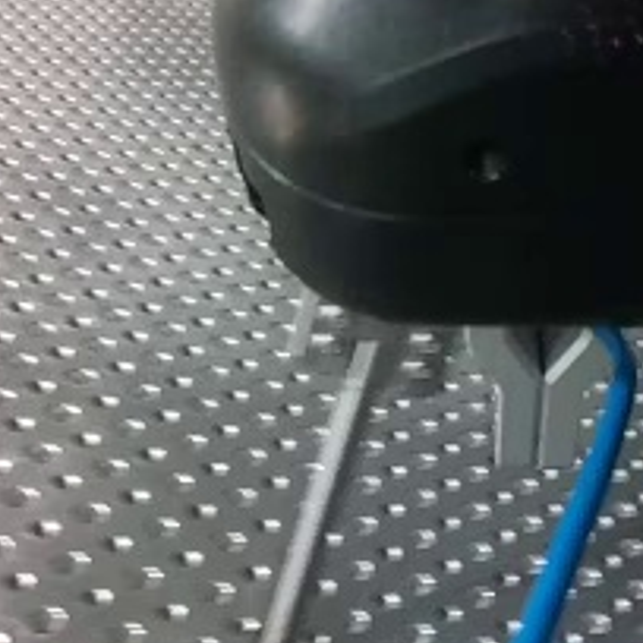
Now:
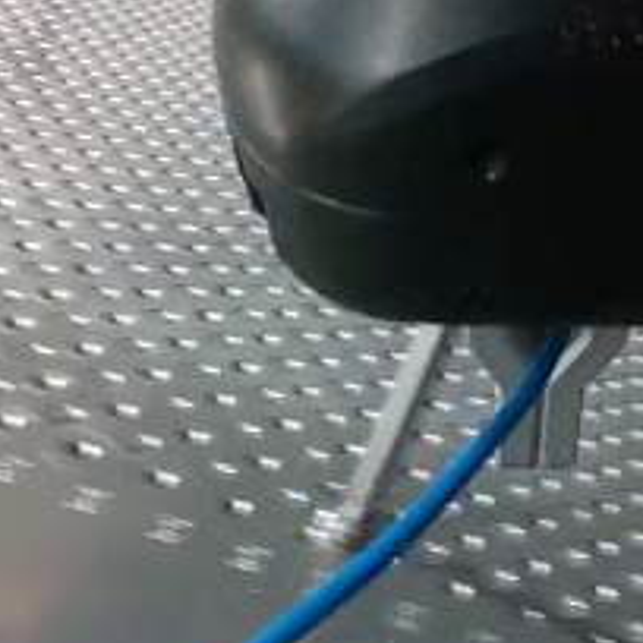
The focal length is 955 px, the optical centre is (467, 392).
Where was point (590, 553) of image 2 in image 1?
[500, 638]
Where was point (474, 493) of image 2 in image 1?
[382, 596]
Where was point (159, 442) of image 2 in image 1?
[65, 613]
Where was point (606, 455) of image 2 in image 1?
[501, 516]
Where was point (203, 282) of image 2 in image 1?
[82, 397]
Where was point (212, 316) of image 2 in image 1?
[98, 438]
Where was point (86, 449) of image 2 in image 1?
out of view
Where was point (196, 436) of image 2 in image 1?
[101, 596]
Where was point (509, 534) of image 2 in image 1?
[421, 636]
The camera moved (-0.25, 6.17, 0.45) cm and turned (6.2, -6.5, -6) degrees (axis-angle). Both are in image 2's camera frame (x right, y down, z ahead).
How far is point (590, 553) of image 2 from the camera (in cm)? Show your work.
Same point in image 1: (500, 638)
Lens distortion: small
Without the rotation = (500, 638) rotated by (-6.2, 6.5, 6) degrees = (580, 763)
Shift in y = 763 - 553 = 210 px
Pixels from centre = 763 - 392 = 371 px
Depth = (focal length × move down - pixels from centre × move ahead) / shift = (955 × 6.17 - 371 × 0.45) / 210 = (5892.35 - 166.95) / 210 = 5725.4 / 210 = 27.3 cm
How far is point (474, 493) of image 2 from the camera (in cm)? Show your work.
Same point in image 1: (382, 596)
Lens distortion: small
Without the rotation = (382, 596) rotated by (-6.2, 6.5, 6) degrees = (463, 701)
Shift in y = 701 - 493 = 208 px
Pixels from centre = 701 - 392 = 309 px
Depth = (focal length × move down - pixels from centre × move ahead) / shift = (955 × 6.17 - 309 × 0.45) / 208 = (5892.35 - 139.05) / 208 = 5753.3 / 208 = 27.7 cm
